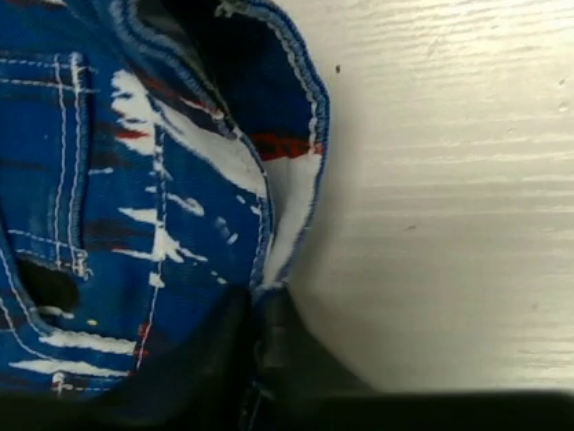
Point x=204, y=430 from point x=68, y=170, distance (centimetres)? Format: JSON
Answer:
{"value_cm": 12.0}
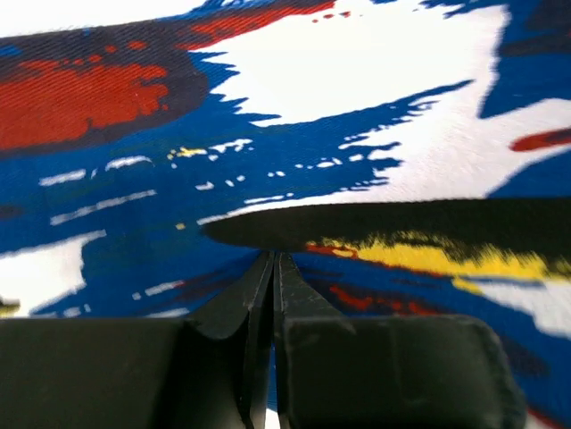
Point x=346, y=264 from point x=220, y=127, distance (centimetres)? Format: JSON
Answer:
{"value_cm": 6.5}
